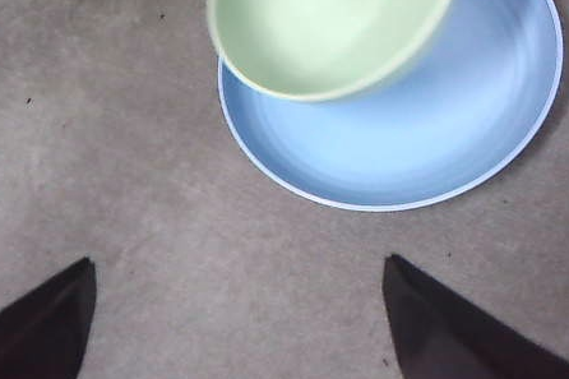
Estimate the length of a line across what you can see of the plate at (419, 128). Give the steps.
Real span: about 19.1 cm
Edge pixels: (262, 171), (556, 6)
Span in the image = sqrt((556 - 262)^2 + (171 - 6)^2) = 337 px
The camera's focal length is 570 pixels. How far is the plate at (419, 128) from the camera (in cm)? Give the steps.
Distance = focal length * real span / span in the image = 570 * 19.1 / 337 = 32.3 cm
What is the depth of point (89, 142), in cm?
41.5
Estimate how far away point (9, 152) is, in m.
0.433
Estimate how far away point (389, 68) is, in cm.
28.4
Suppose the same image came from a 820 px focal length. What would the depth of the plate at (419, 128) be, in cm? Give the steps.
Distance = focal length * real span / span in the image = 820 * 19.1 / 337 = 46.5 cm
